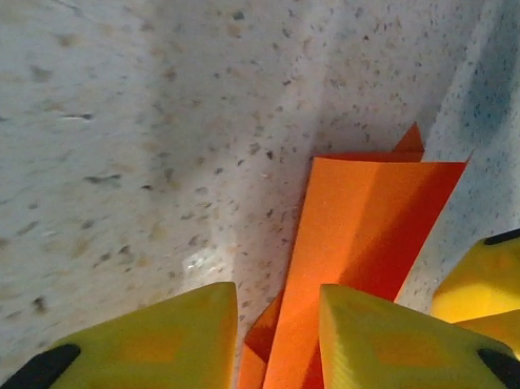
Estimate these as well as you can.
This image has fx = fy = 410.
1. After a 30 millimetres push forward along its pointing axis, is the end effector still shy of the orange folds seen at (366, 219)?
Yes.
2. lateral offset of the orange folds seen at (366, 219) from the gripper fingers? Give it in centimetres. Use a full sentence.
The left-right offset of the orange folds seen at (366, 219) with respect to the end effector is 3.0 centimetres to the right.
